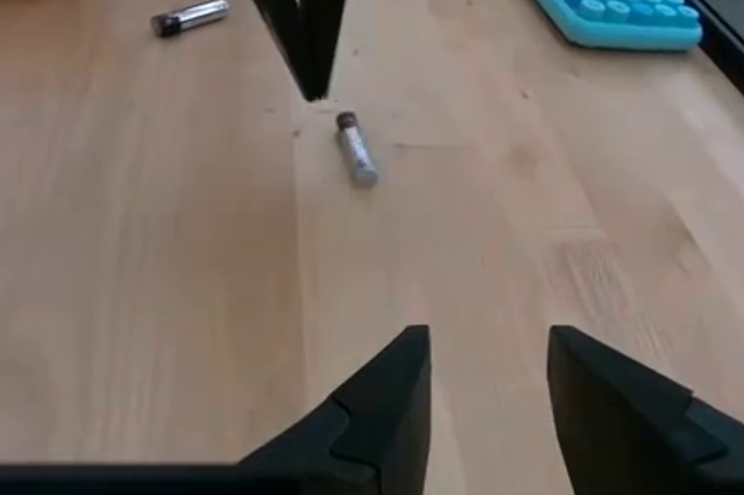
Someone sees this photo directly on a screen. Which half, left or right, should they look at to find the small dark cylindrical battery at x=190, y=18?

left

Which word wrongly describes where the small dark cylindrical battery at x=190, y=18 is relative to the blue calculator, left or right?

right

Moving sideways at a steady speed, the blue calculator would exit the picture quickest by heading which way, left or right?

right

